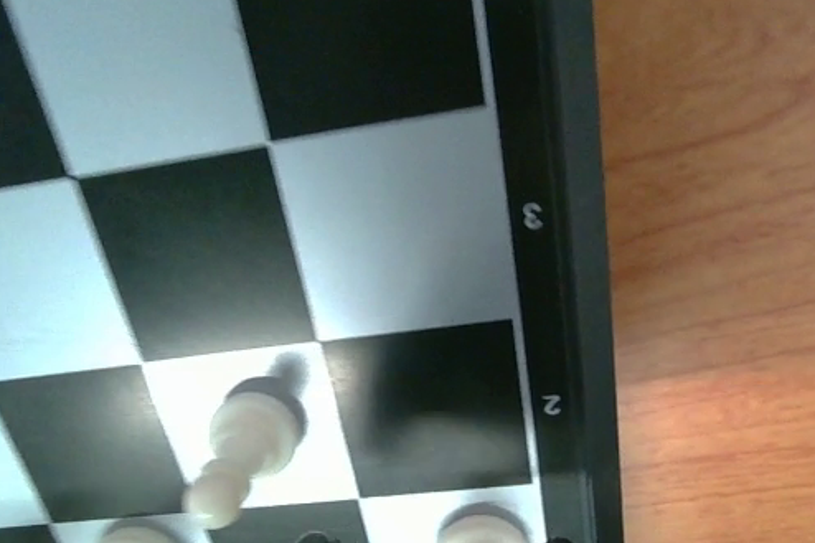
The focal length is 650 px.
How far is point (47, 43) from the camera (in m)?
0.09
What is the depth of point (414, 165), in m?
0.09
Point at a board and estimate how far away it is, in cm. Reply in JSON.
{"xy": [200, 172], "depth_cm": 9.5}
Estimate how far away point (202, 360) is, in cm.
10.8
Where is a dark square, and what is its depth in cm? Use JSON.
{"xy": [358, 32], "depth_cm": 8.6}
